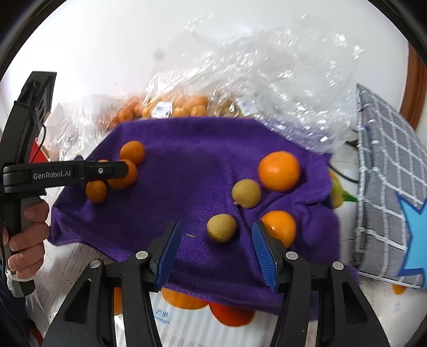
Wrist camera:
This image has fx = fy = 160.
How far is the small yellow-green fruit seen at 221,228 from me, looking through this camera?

Approx. 0.129 metres

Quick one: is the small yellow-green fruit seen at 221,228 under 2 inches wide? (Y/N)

Y

